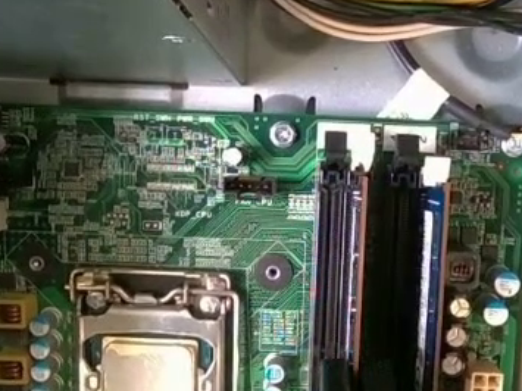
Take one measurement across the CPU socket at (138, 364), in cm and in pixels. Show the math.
Actual span ~ 5.0 cm
Edges: (78, 368), (237, 360)
Span in the image = sqrt((237 - 78)**2 + (368 - 360)**2) = 159 px
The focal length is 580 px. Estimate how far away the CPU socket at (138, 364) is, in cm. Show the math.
Distance from the camera = focal length * actual span / span in the image = 580 * 5.0 / 159 = 18.2 cm
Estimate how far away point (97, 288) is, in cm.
18.2
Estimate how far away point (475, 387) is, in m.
0.179
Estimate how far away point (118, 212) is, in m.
0.182
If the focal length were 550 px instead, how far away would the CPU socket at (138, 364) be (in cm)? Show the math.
Distance from the camera = focal length * actual span / span in the image = 550 * 5.0 / 159 = 17.3 cm
